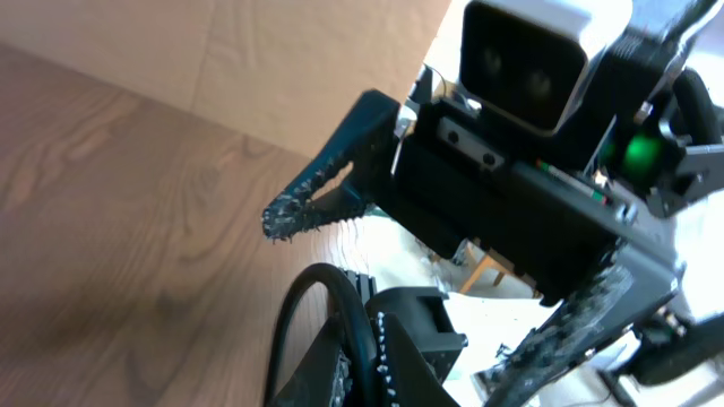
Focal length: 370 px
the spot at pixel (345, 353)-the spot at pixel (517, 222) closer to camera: the spot at pixel (345, 353)
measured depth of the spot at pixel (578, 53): 10.3 centimeters
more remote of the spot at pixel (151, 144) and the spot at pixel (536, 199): the spot at pixel (151, 144)
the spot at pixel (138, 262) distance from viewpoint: 42.0 centimeters
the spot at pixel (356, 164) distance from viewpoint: 18.1 centimeters
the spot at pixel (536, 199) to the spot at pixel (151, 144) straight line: 64.0 centimeters
